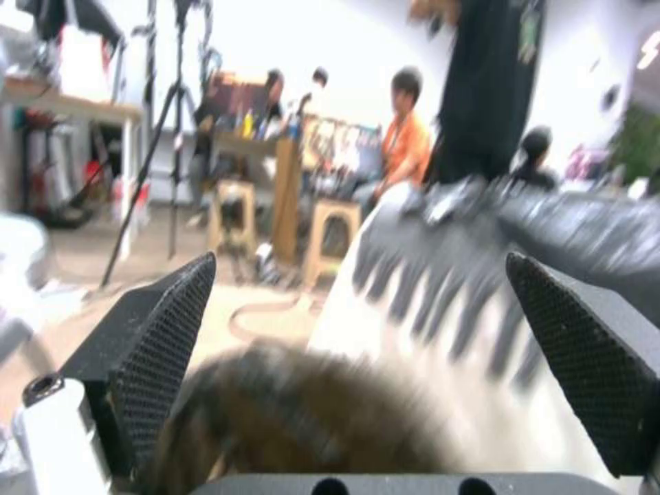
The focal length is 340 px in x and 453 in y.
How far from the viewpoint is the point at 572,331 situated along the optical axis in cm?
9.1

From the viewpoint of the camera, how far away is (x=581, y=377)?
0.289 ft

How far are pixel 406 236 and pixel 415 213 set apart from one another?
0.032 meters

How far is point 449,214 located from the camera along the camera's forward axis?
0.495 metres

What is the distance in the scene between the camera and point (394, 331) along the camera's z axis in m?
0.508

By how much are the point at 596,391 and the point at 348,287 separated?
1.772ft

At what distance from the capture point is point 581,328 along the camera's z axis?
88mm

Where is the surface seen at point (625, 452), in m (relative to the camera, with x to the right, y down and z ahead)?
(0.067, 0.035, 0.076)

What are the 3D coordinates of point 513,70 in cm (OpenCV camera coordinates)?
(57.9, -41.5, 105.5)

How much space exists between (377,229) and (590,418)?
1.657ft

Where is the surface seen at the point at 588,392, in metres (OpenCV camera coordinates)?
(0.067, 0.029, 0.086)

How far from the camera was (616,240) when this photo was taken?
33.1cm

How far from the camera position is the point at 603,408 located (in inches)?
3.20

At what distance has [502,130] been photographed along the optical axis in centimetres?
109.0

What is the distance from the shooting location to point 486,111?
109.0 centimetres
